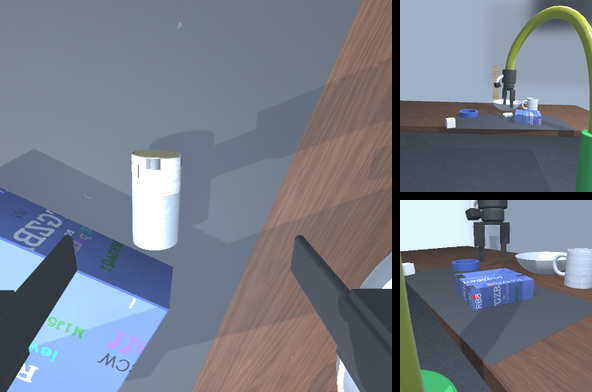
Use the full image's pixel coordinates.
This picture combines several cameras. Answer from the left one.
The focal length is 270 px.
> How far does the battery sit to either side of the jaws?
left 14 mm
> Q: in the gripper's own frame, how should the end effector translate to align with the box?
left 49 mm, down 44 mm
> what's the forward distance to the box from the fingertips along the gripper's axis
17 mm
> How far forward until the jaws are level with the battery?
33 mm
